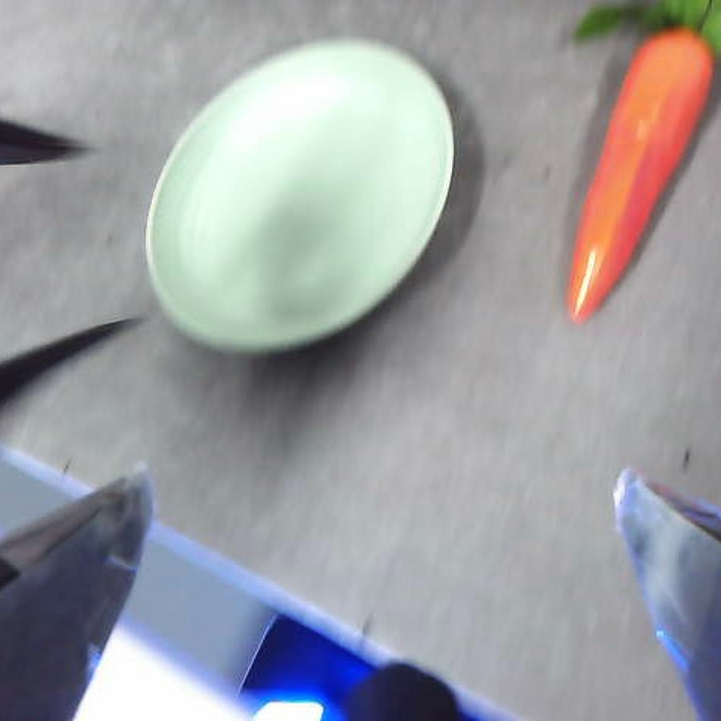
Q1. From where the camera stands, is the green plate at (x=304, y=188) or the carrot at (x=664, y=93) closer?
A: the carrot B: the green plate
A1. A

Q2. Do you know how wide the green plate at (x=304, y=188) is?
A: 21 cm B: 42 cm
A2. A

